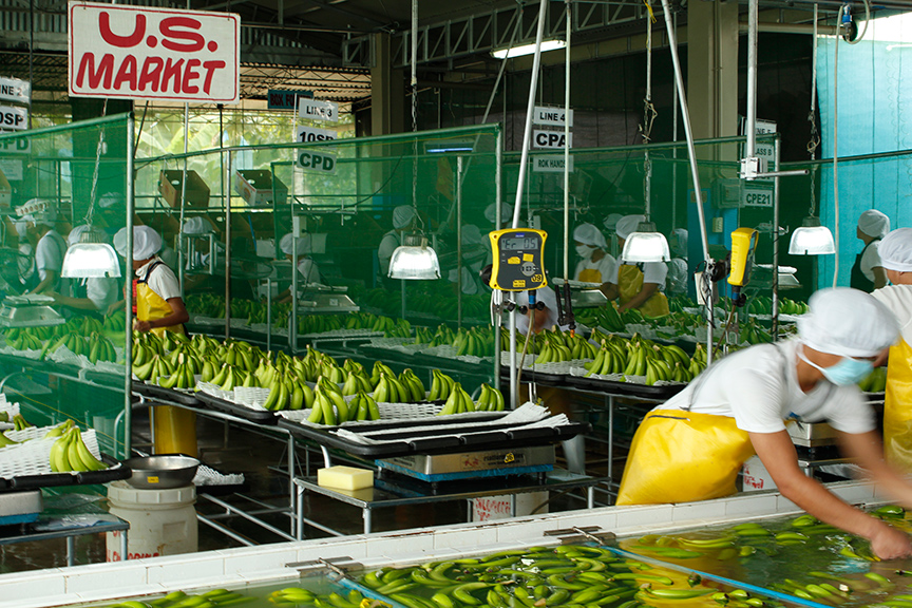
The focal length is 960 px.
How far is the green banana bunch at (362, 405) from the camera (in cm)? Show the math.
Opposite edges: (348, 409), (378, 409)
Actual span ≈ 13.9 cm
Span in the image = 378 - 348 = 30 px
Depth = focal length · actual span / span in the image = 960 · 13.9 / 30 = 444.8 cm
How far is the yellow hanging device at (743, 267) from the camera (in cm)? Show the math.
Opposite edges: (745, 227), (738, 306)
Actual span ≈ 36.8 cm
Span in the image = √((745 - 738)² + (306 - 227)²) = 79 px
Depth = focal length · actual span / span in the image = 960 · 36.8 / 79 = 447.2 cm
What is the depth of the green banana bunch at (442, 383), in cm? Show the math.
Opposite edges: (438, 369), (432, 401)
Actual span ≈ 16.8 cm
Span in the image = √((438 - 432)² + (401 - 369)²) = 33 px
Depth = focal length · actual span / span in the image = 960 · 16.8 / 33 = 488.7 cm
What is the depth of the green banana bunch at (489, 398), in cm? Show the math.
Opposite edges: (475, 403), (504, 403)
Actual span ≈ 14.3 cm
Span in the image = 504 - 475 = 29 px
Depth = focal length · actual span / span in the image = 960 · 14.3 / 29 = 473.4 cm
